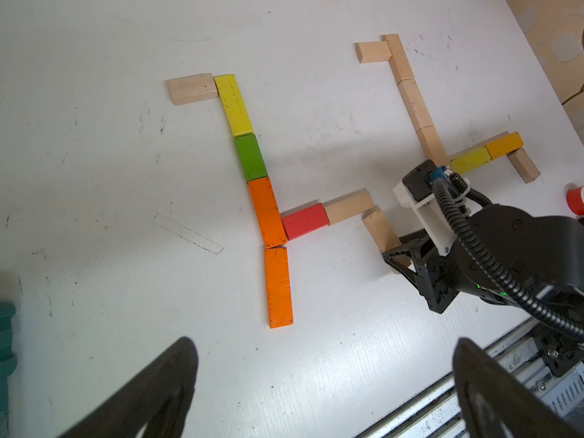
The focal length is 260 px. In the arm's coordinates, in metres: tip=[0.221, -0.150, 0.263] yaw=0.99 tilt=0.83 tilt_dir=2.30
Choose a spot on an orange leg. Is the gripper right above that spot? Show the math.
Orange leg: pixel (279, 288)
Where the gripper would land: (271, 314)
Error right in the image ≈ 0.007 m
Error up in the image ≈ 0.027 m
Image right, in the arm's axes = (cos(yaw), sin(yaw)) = (cos(0.99), sin(0.99)) = (0.549, 0.836)
Image up, in the arm's axes = (-sin(yaw), cos(yaw)) = (-0.836, 0.549)
Move = error right * image right + error up * image up = 0.007 * (0.549, 0.836) + 0.027 * (-0.836, 0.549) = (-0.019, 0.021) m
Target = tip + move = (0.221, -0.150) + (-0.019, 0.021) = (0.202, -0.129) m
Length of the move = sqrt((-0.019)^2 + 0.021^2) = 0.028 m
Lined up (within 0.02 m)? 0.028 >= 0.02, so no
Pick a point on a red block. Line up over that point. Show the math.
Red block: pixel (304, 220)
Where the gripper would land: (271, 314)
Error right in the image ≈ 0.036 m
Error up in the image ≈ 0.110 m
Image right, in the arm's axes = (cos(yaw), sin(yaw)) = (cos(0.99), sin(0.99)) = (0.549, 0.836)
Image up, in the arm's axes = (-sin(yaw), cos(yaw)) = (-0.836, 0.549)
Move = error right * image right + error up * image up = 0.036 * (0.549, 0.836) + 0.110 * (-0.836, 0.549) = (-0.072, 0.090) m
Target = tip + move = (0.221, -0.150) + (-0.072, 0.090) = (0.149, -0.060) m
Length of the move = sqrt((-0.072)^2 + 0.090^2) = 0.115 m
Already lined up (within 0.02 m)? 0.115 >= 0.02, so no
